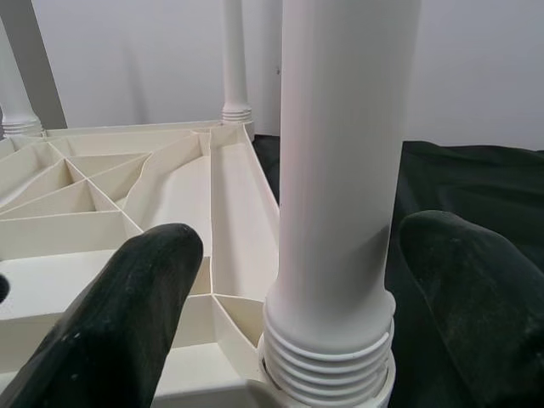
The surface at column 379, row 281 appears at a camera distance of 9.9 centimeters.
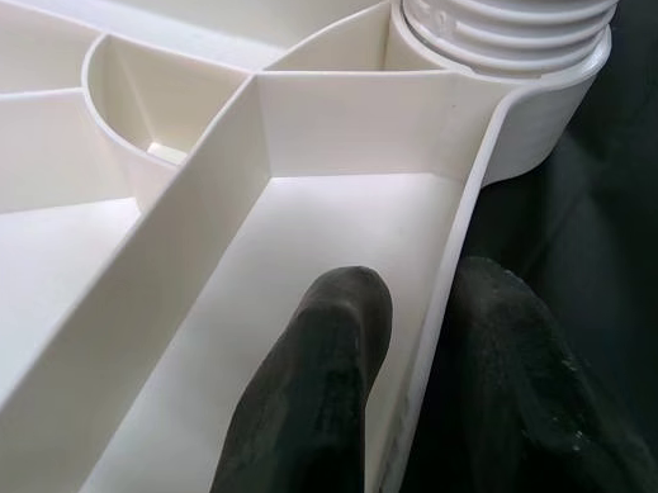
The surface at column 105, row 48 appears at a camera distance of 12.9 centimeters.
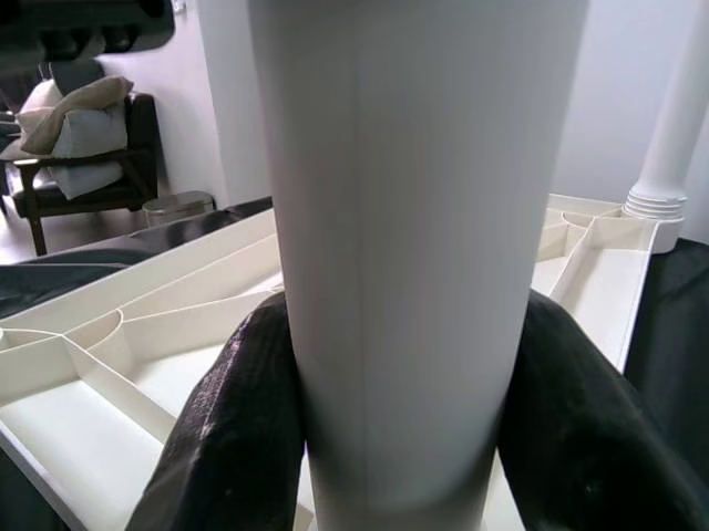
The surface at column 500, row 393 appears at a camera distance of 6.5 centimeters.
